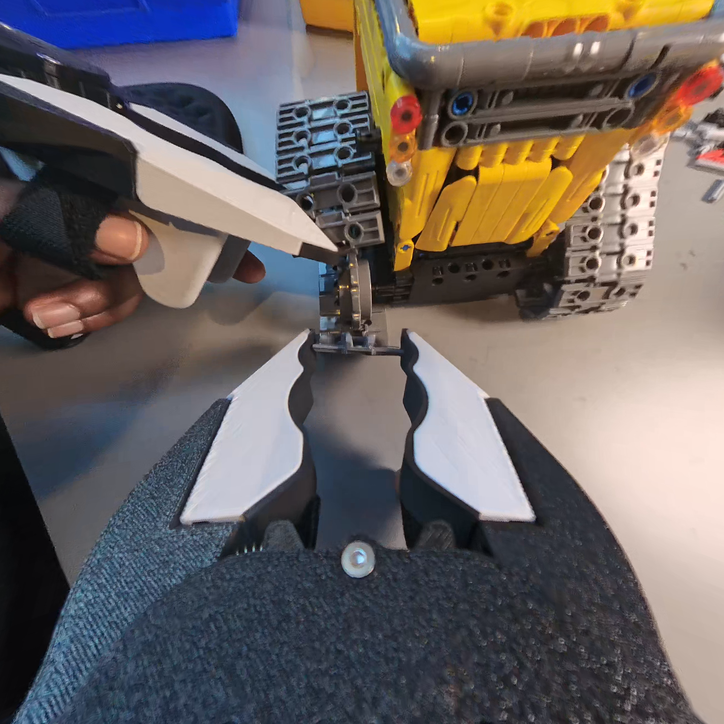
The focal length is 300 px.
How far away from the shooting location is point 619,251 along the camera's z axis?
0.134 meters

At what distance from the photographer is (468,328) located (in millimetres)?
174

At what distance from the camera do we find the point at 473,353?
16.9cm

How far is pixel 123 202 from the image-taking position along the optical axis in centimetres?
10.3

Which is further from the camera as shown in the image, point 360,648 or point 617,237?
point 617,237

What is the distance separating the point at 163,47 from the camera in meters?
0.258

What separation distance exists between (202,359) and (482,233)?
156 millimetres

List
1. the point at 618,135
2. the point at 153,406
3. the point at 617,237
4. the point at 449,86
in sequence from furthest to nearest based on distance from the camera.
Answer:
the point at 153,406
the point at 617,237
the point at 618,135
the point at 449,86

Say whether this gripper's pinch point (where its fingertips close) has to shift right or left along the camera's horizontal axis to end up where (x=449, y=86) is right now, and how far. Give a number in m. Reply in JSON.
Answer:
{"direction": "right", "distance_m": 0.020}

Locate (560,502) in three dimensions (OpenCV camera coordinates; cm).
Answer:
(4.2, 3.0, 6.4)

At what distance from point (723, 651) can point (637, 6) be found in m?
0.226

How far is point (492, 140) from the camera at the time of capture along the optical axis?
8.5 centimetres

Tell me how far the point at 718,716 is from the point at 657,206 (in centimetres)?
25.8

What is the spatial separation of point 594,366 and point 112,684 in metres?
0.206

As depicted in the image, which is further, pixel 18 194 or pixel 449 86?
pixel 18 194

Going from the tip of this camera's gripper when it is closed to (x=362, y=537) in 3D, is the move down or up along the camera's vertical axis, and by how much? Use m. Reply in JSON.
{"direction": "down", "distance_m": 0.096}

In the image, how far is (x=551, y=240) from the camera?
13.5 cm

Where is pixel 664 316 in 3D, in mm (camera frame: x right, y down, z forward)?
(173, -26, 173)

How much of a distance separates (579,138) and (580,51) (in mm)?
28

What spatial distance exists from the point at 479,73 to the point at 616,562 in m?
0.103

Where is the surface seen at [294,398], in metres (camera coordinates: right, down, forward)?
(-0.021, 0.011, 0.095)

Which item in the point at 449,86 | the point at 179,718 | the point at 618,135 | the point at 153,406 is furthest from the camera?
the point at 153,406

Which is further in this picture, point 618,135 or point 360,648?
point 618,135

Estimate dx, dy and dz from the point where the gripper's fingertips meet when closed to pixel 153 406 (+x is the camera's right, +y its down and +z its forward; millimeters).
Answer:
(-113, 38, 11)

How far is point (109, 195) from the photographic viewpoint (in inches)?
3.87

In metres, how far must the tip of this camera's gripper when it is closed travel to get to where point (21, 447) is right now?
0.187

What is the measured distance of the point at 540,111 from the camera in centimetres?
7.9
